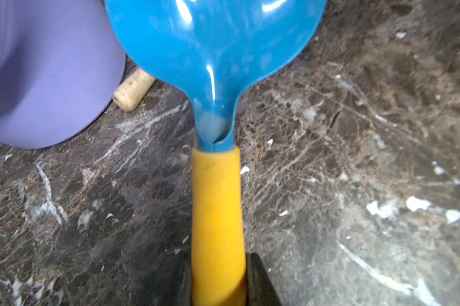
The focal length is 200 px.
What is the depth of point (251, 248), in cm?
13.9
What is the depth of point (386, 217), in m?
0.132
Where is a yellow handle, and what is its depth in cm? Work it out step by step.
Location: (219, 259)
Edge pixels: (191, 241), (243, 239)
Size in the image = √((243 - 191)² + (241 - 239)²) = 52 px
Real size ≈ 1.9 cm
Depth = focal length × real size / size in the image = 200 × 1.9 / 52 = 7.3 cm
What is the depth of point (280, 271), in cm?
13.2
